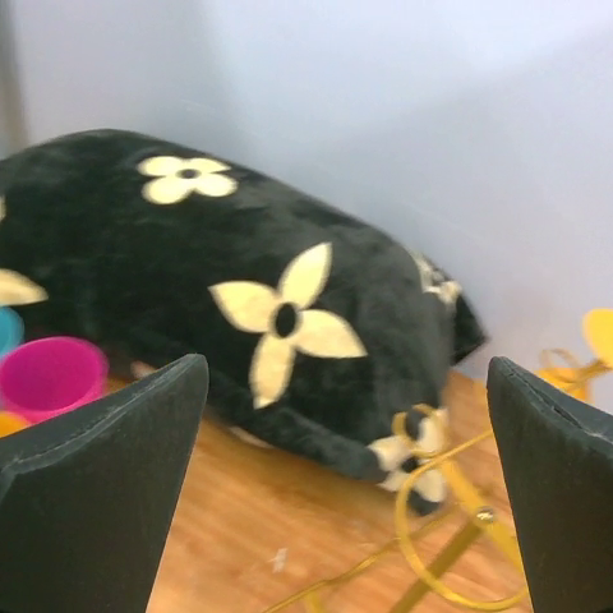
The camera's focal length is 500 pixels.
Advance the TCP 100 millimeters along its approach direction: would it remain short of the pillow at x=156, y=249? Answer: Yes.
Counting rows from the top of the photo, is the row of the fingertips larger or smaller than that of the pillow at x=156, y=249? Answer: Larger.
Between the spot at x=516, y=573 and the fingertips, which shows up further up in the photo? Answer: The fingertips.
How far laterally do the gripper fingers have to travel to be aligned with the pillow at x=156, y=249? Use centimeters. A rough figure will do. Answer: 21 centimeters left.
